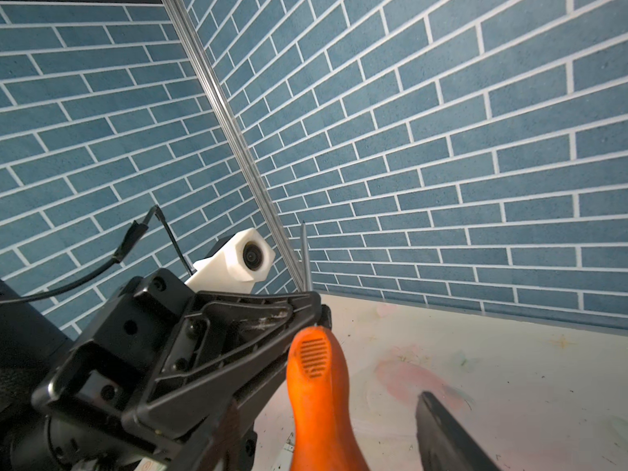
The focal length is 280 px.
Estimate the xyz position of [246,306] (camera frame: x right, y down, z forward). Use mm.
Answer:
(-35, 36, 145)

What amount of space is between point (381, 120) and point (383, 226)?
22.0 cm

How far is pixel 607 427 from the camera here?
1.009 feet

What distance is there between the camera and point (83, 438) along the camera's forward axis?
0.448 feet

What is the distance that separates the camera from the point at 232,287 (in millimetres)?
211

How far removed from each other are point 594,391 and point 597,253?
184 mm

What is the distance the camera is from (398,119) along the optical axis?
1.654 ft

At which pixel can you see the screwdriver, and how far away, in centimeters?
[319,397], 8.9 centimeters

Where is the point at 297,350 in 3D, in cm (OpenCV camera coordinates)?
(-0.6, 4.2, 10.5)

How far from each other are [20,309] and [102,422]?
9.6 centimetres

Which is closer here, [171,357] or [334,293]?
[171,357]

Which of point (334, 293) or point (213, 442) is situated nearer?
point (213, 442)

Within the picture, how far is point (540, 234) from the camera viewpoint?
43.6 centimetres

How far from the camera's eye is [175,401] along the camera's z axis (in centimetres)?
11.2

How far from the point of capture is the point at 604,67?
1.043 ft

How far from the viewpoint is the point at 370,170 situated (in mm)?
594

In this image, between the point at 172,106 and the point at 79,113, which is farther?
the point at 172,106

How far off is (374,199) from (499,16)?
1.108 feet
